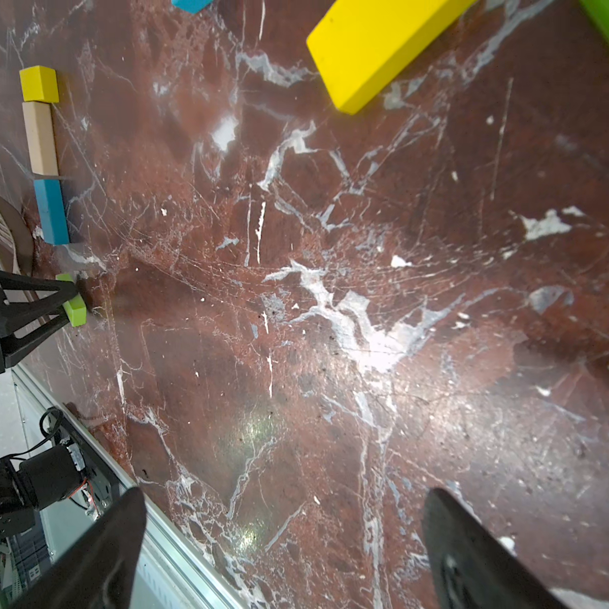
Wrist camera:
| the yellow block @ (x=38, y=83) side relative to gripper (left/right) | left |
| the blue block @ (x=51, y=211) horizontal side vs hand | left |
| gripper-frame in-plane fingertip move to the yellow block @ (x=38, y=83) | left 218 mm and up 117 mm |
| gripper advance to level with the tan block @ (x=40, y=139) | 291 mm |
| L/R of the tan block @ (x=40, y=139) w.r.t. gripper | left |
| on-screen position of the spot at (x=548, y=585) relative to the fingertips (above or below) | below |
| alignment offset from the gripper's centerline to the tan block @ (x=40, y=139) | left 232 mm and up 75 mm |
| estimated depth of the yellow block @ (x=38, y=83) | 300 mm |
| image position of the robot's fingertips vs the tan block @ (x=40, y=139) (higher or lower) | lower |
